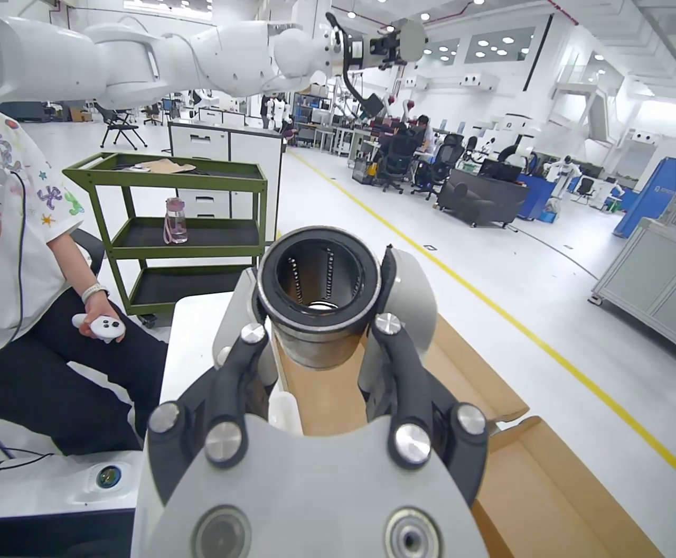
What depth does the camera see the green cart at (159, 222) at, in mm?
about 1303 mm
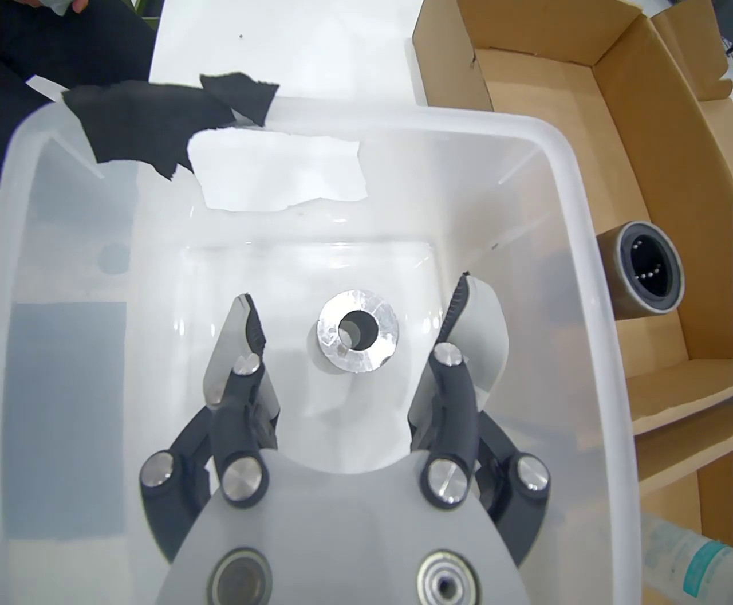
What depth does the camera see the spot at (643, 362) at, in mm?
about 196 mm
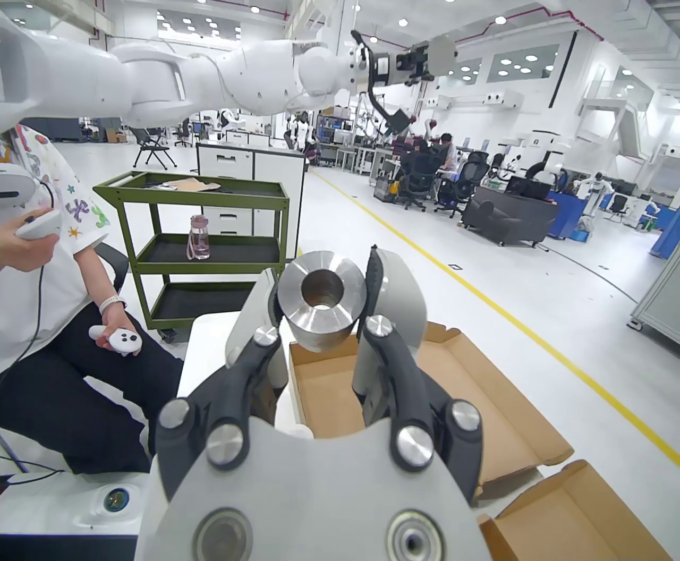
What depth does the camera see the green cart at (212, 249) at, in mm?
about 1323 mm
